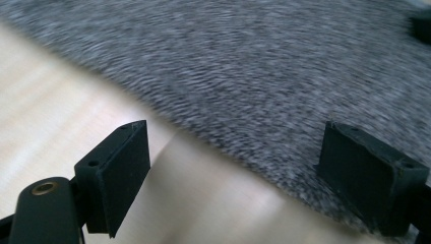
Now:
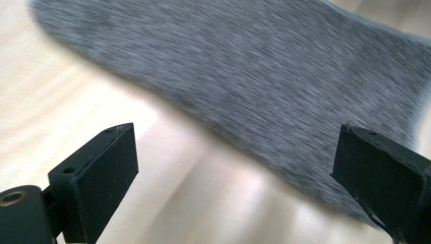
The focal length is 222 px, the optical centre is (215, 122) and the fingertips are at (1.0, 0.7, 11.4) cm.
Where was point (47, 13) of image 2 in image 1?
out of view
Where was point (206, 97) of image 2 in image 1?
[185, 95]
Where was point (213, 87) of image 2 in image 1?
[194, 83]
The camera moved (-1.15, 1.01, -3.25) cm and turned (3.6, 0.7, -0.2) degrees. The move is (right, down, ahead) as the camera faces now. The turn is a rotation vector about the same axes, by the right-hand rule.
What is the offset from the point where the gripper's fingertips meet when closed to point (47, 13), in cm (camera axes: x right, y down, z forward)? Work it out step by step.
In image 1: out of view, so can't triangulate
Depth by eye ≈ 18.1 cm
Right of the camera ≈ -13.9 cm
Down from the camera ≈ -9.0 cm
From the fingertips = (right, down, depth) - fingertips = (-13.9, -9.0, 18.1) - (1.0, 0.7, 11.4) = (-14.9, -9.7, 6.7) cm
Is that point where the fingertips would close? no
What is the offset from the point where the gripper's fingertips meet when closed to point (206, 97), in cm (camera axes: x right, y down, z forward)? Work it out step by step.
In image 1: (185, 95)
Lens distortion: small
With the camera's turn undone = (185, 95) rotated by (-3.6, -0.7, 0.2) degrees = (182, 109)
Parallax in x = 182 - 206 = -24 px
Pixels from centre = 182 - 215 = -33 px
Depth = (focal length · move right - pixels from centre · move ahead) / parallax = (222 · (-1.15) - (-33) · (-3.25)) / (-24) = (-255.3 - 107.25) / (-24) = -362.55 / (-24) = 15.1 cm
Right of the camera = (x - centre x) · depth / focal length = (206 - 215) · 15.1 / 222 = -0.6 cm
Down from the camera = (y - centre y) · depth / focal length = (97 - 122) · 15.1 / 222 = -1.7 cm
From the fingertips = (right, down, depth) - fingertips = (-0.6, -1.7, 15.1) - (1.0, 0.7, 11.4) = (-1.6, -2.4, 3.7) cm
Is that point where the fingertips would close? no
